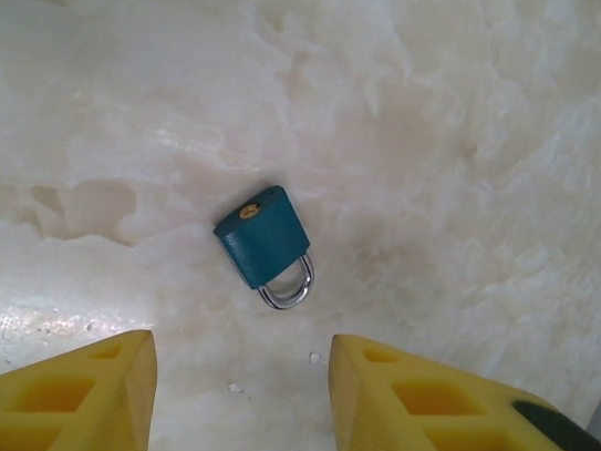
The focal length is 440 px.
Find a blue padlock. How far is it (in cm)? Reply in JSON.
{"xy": [262, 236], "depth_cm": 19.3}
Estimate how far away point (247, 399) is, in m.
0.241
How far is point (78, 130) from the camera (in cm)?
16.2
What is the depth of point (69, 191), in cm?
16.7
